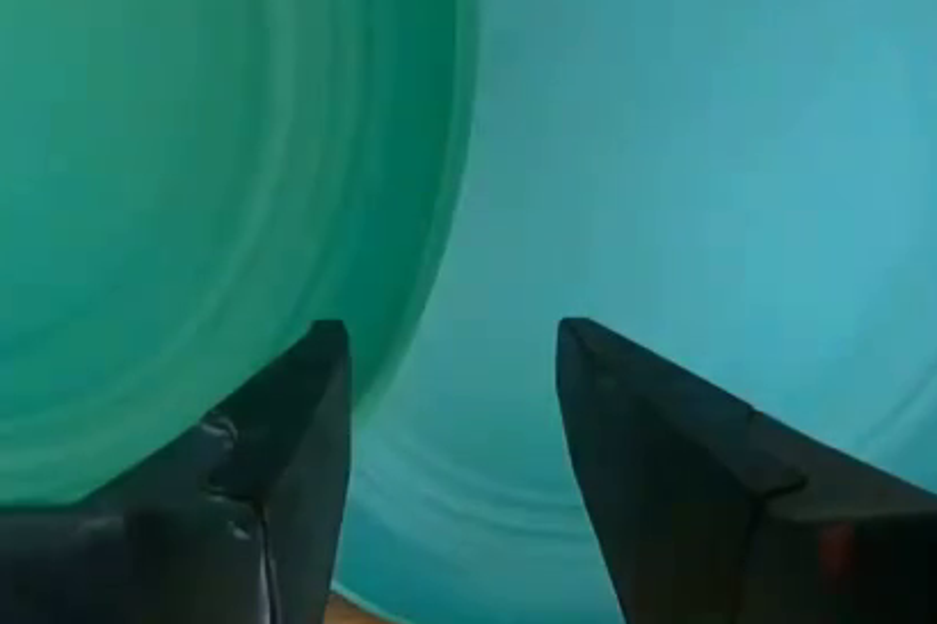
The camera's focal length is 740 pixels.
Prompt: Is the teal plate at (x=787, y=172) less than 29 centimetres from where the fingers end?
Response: Yes

